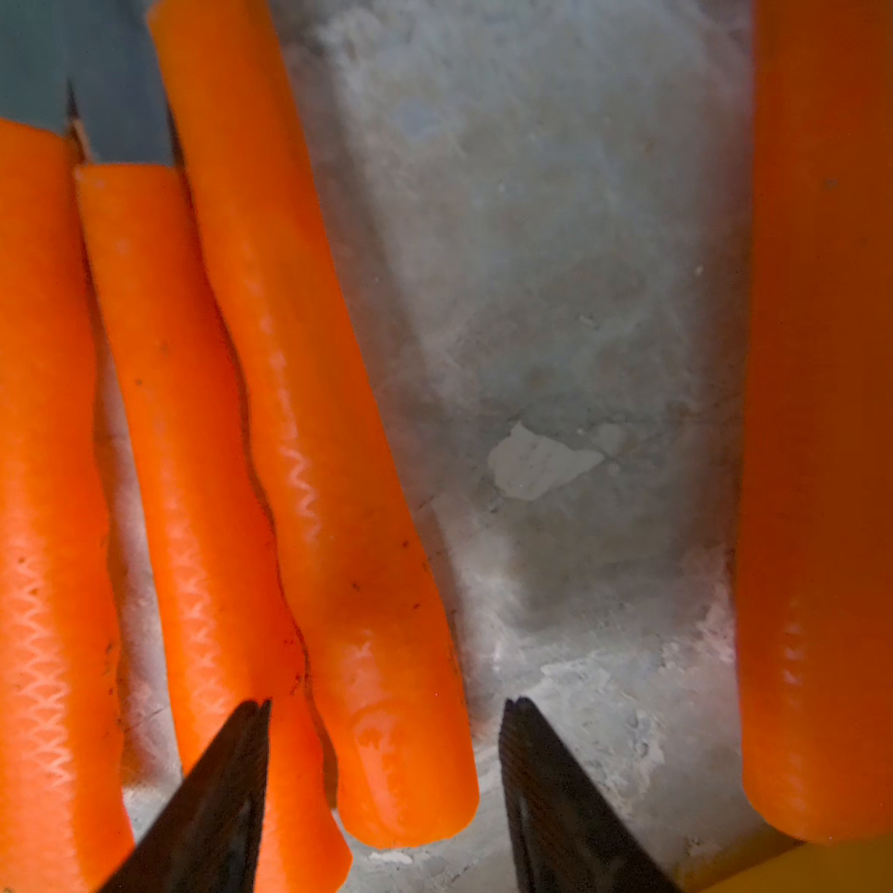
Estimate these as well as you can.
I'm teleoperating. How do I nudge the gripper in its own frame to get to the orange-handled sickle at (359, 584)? Left 0.003 metres, up 0.028 metres, forward 0.006 metres
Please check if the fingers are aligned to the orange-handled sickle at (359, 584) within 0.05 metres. Yep
